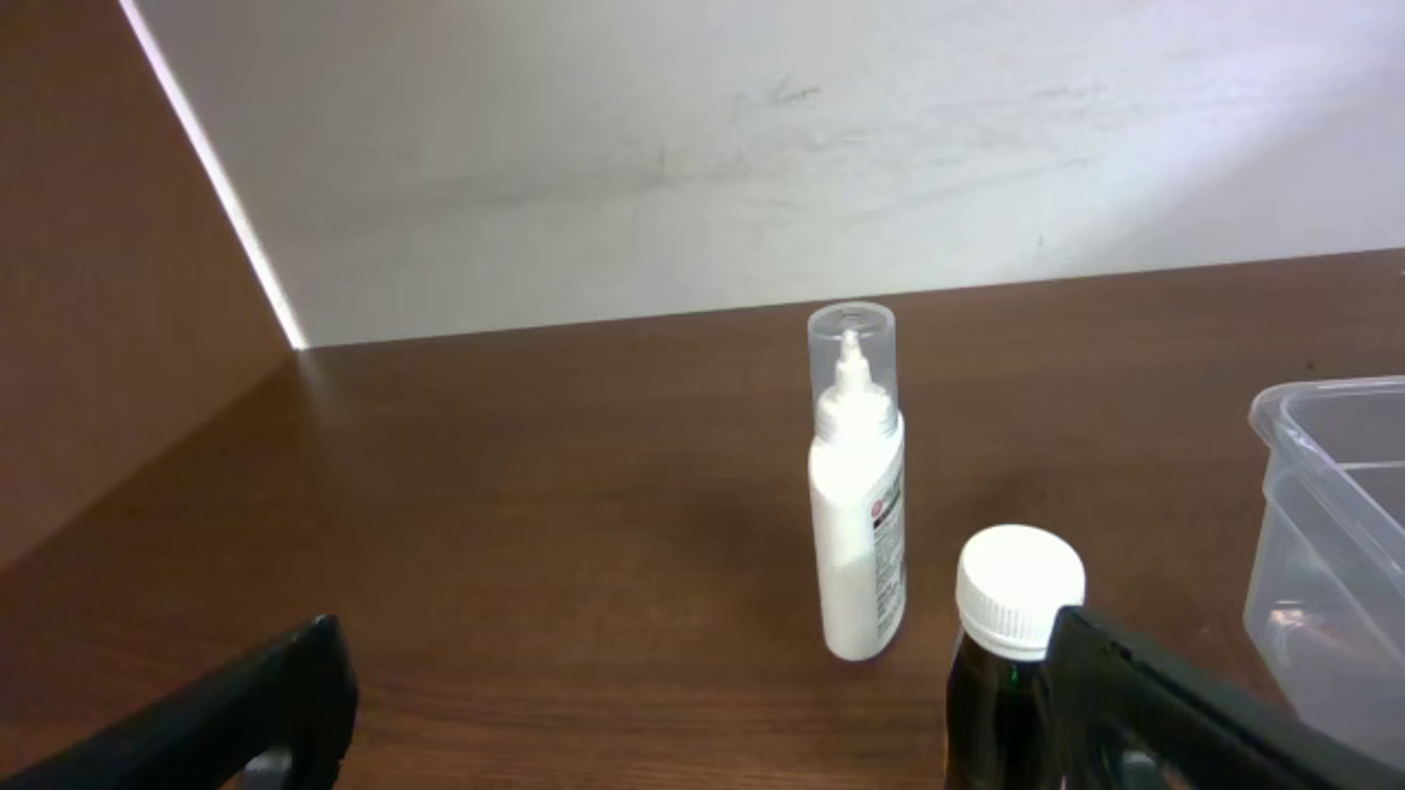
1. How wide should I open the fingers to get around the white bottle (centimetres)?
Around 3.3 cm
